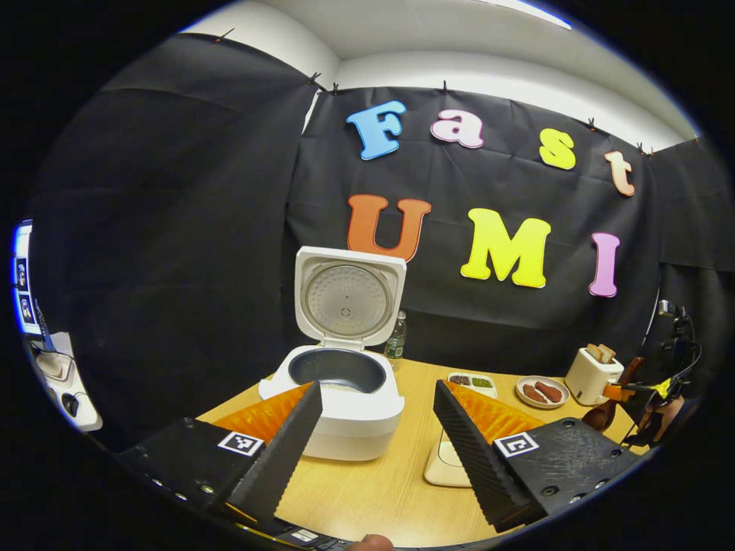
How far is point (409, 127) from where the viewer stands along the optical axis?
2.655 feet

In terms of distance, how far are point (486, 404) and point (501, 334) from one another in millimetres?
820

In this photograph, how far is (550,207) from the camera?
687mm

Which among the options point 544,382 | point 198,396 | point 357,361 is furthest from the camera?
point 198,396

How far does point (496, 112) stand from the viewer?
2.265 feet

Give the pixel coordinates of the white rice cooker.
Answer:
[347, 405]

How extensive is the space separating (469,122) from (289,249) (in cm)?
94.3

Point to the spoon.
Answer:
[599, 413]

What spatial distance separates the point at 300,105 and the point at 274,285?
0.907m

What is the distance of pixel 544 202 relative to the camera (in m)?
0.692

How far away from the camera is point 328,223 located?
900 mm

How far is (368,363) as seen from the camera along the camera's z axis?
49.8 centimetres

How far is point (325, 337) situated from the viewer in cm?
53.5

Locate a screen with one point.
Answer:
(23, 284)

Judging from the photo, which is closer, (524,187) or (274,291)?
(524,187)

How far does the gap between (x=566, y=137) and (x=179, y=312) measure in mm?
1673

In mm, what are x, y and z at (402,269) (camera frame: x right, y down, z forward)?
(68, -13, 472)

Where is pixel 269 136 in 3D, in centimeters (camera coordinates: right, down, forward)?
(-39.8, -61.9, 76.5)

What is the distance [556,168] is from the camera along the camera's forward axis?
0.644 m

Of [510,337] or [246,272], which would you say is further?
[246,272]
